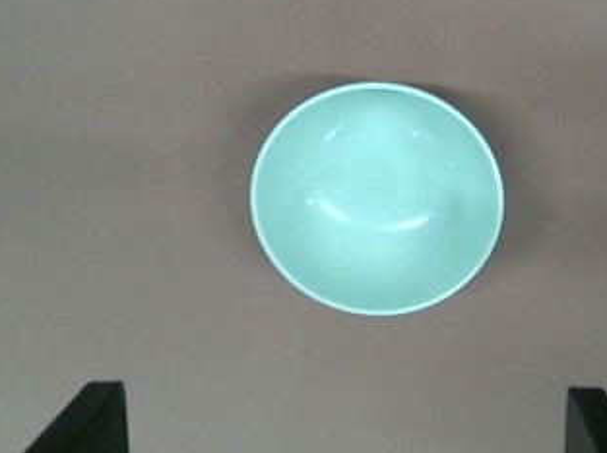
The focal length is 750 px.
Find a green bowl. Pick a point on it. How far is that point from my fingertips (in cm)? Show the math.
Where the fingertips would meet: pixel (352, 403), depth ≈ 16.4 cm
Green bowl: pixel (375, 198), depth ≈ 45.4 cm
Ahead = object depth − fingertip depth = 45.4 − 16.4 = 29.0 cm
Right of the fingertips ≈ -0.6 cm
Down from the fingertips ≈ -1.9 cm
Straight-line distance = √(ahead² + right² + down²) = √(29.0² + (-0.6)² + (-1.9)²) = 29.1 cm
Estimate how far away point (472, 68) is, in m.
0.43
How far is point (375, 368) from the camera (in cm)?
49.8
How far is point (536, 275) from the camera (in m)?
0.47
